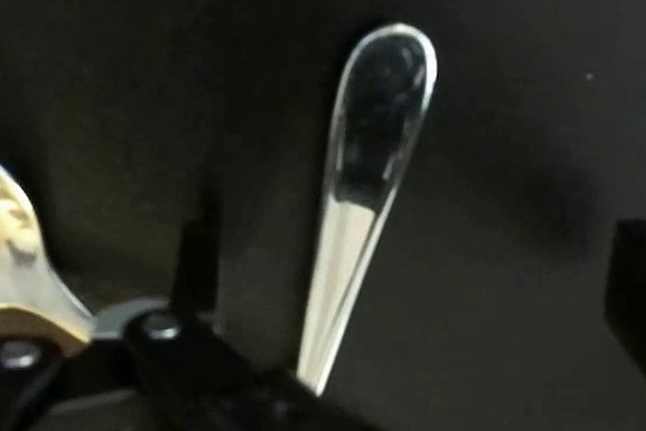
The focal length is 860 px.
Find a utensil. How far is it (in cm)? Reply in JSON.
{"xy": [383, 97], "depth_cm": 15.9}
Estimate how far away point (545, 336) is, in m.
0.18
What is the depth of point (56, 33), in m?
0.15
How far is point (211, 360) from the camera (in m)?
0.11
